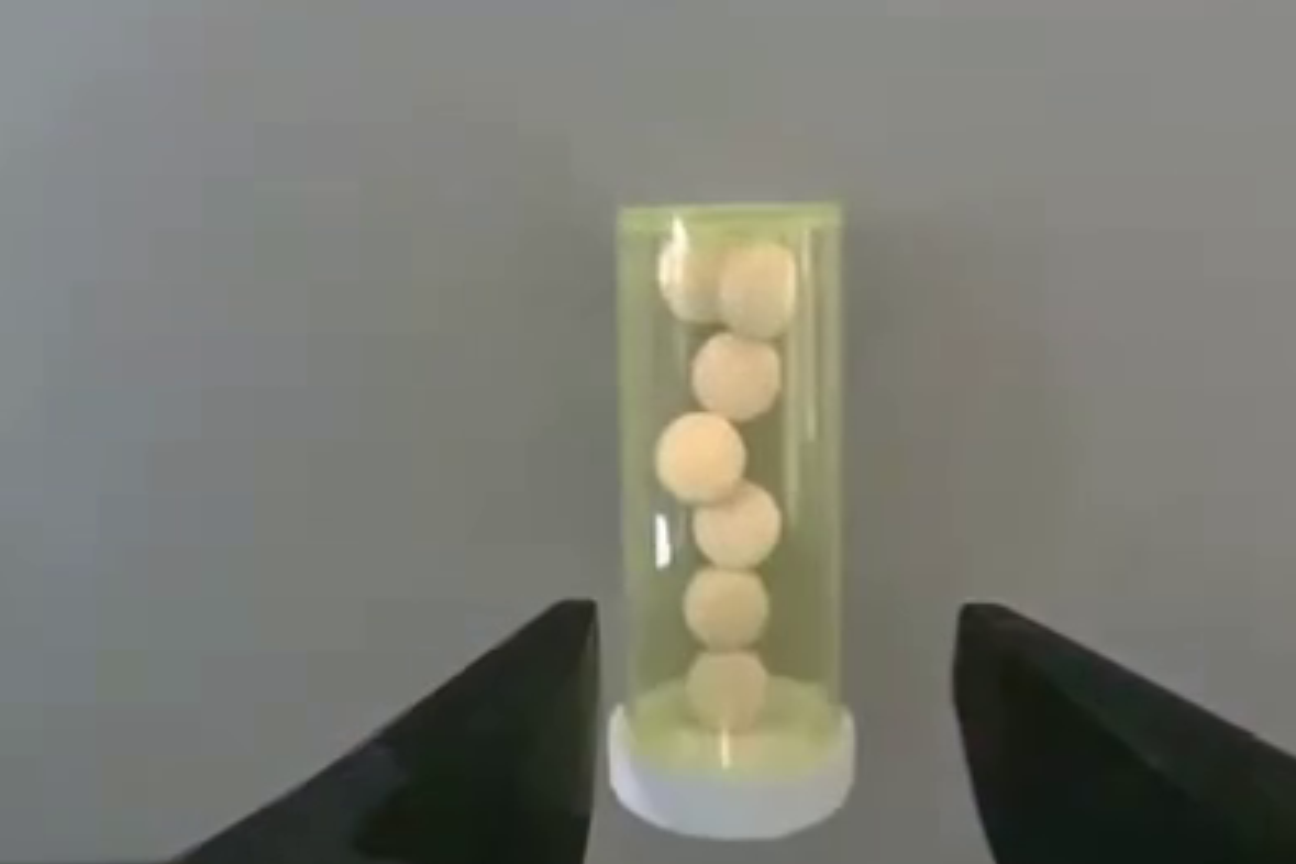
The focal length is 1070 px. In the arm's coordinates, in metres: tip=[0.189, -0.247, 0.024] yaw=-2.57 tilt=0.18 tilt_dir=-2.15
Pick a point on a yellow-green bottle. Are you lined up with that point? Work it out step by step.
Yellow-green bottle: at (740, 522)
Where the gripper would land: (765, 615)
Error right in the picture ≈ -0.002 m
Error up in the picture ≈ 0.011 m
Picture right, in the arm's axes = (cos(yaw), sin(yaw)) = (cos(-2.57), sin(-2.57)) = (-0.841, -0.541)
Picture up, in the arm's axes = (-sin(yaw), cos(yaw)) = (0.541, -0.841)
Move = error right × picture right + error up × picture up = -0.002 × (-0.841, -0.541) + 0.011 × (0.541, -0.841) = (0.008, -0.008) m
Goal = tip + move = (0.189, -0.247) + (0.008, -0.008) = (0.197, -0.255) m
Length of the move = √(0.008² + (-0.008)²) = 0.011 m
Lined up (within 0.02 m)? 0.011 < 0.02, so yes
